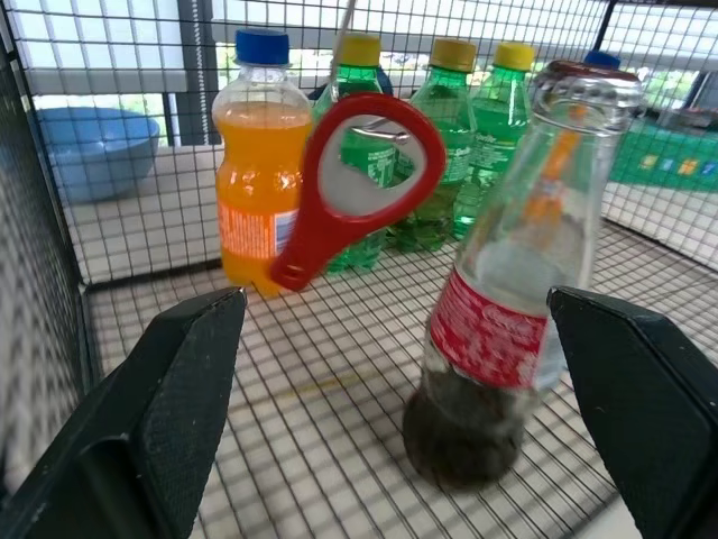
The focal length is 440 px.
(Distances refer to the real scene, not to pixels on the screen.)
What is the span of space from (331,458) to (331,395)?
0.038 metres

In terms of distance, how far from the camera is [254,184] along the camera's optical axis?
0.262 metres

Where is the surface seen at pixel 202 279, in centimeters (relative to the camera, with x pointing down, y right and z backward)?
(0.6, -11.2, -31.5)

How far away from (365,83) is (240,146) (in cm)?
8.9

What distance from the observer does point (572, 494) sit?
206 millimetres

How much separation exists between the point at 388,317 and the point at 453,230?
135mm

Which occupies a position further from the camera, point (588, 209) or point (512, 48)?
point (512, 48)

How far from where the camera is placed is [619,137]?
0.442 ft

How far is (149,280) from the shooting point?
306 mm

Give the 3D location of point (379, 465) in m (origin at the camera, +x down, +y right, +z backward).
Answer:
(0.093, 0.009, -0.209)

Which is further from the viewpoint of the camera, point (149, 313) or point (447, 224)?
point (447, 224)

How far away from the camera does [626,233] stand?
1.492ft

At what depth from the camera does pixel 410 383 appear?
0.255 m

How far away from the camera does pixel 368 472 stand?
0.674ft

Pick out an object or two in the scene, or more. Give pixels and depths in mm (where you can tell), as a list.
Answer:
- red bottle opener (356, 179)
- red label (489, 332): 154 mm
- orange soda bottle (257, 167): 259 mm

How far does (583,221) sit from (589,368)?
0.071m

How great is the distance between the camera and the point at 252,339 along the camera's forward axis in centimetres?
27.1

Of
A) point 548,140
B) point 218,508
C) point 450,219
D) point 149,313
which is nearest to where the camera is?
point 548,140
